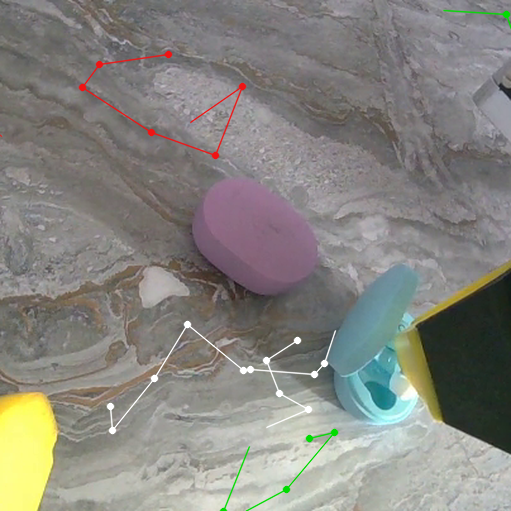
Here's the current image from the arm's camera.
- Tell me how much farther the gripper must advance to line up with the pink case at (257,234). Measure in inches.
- 5.1 inches
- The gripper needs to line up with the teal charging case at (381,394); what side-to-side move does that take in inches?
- right 1.5 inches
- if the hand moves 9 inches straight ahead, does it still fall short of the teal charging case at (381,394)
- no
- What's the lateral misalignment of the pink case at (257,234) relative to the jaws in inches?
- left 0.7 inches
